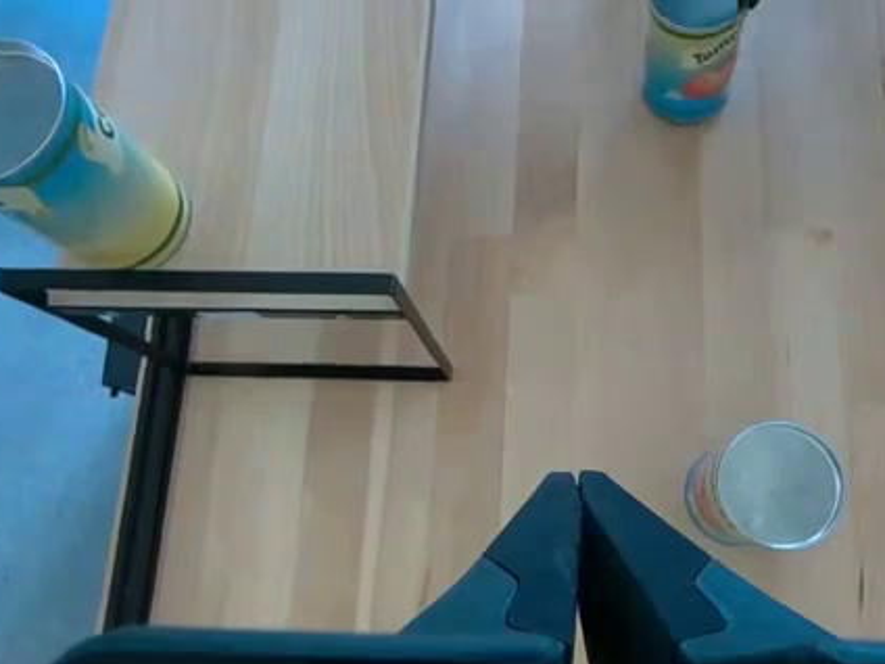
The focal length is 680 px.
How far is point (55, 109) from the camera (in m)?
0.278
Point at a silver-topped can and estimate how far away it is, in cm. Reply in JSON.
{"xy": [9, 134], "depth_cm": 27.8}
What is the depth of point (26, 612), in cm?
133.6
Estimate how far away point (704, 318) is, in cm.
48.7
